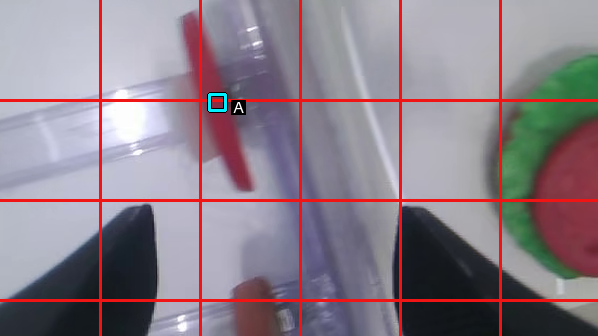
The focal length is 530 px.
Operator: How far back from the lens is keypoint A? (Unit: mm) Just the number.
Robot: 195
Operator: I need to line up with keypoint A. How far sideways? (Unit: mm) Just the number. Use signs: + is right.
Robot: -21
